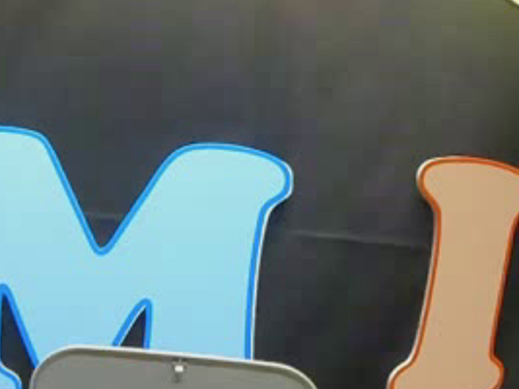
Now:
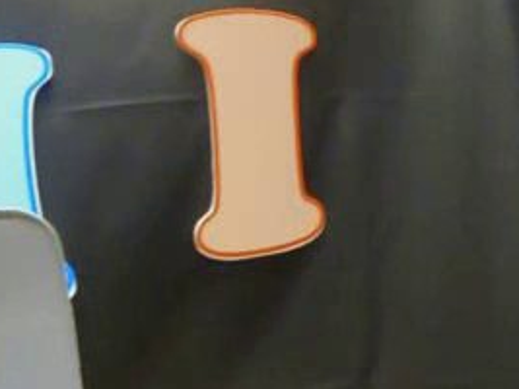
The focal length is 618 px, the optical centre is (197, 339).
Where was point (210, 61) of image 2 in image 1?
[442, 209]
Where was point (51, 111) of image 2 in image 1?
[283, 232]
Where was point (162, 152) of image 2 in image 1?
[377, 291]
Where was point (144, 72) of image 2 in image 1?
[378, 208]
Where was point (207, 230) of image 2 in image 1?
[401, 378]
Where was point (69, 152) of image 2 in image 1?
[291, 276]
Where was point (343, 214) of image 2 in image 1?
[518, 376]
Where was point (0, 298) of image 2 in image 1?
out of view
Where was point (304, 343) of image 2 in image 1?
out of view
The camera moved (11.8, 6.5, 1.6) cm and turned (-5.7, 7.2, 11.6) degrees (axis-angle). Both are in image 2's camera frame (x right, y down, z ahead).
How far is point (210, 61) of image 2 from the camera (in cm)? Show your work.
Match in image 1: (442, 209)
Lens distortion: too large to triangulate
Estimated depth: about 55.5 cm
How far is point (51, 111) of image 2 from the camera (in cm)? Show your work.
Match in image 1: (283, 232)
Lens distortion: too large to triangulate
Estimated depth: about 53.3 cm
